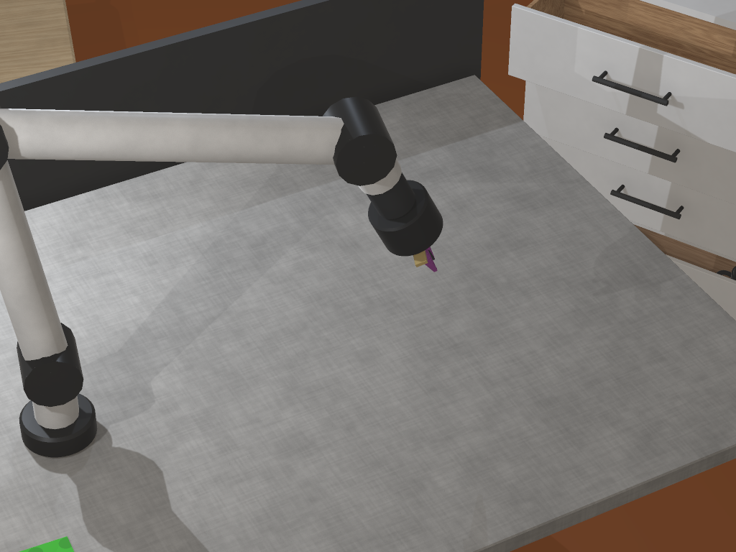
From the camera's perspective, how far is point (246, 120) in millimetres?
2249

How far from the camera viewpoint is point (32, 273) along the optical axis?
2304 mm

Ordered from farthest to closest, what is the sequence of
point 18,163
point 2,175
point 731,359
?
point 18,163 > point 731,359 > point 2,175

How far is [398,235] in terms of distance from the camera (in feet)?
7.806

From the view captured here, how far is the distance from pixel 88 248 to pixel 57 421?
0.426m

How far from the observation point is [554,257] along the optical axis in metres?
2.794

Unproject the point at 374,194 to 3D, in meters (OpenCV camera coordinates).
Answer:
(0.008, -0.101, 2.338)

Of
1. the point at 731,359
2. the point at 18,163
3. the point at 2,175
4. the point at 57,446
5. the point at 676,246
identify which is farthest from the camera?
the point at 676,246

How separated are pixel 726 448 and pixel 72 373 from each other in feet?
2.803

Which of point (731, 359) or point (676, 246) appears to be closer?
point (731, 359)

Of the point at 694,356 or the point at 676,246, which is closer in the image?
the point at 694,356

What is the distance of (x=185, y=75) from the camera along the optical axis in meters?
2.886

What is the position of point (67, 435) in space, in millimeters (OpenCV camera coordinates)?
(-389, 206, 2453)

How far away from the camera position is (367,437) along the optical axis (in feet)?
8.201

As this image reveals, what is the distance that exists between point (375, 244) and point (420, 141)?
0.899 ft

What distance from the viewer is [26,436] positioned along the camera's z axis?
2465mm

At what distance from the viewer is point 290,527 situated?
7.789 feet

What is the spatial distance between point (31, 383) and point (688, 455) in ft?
2.796

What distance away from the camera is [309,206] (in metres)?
2.892

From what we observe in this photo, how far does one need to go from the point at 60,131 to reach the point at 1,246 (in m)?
0.174

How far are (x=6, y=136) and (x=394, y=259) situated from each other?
78.2 cm

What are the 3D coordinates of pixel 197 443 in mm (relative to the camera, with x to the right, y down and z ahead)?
(-225, 221, 2490)
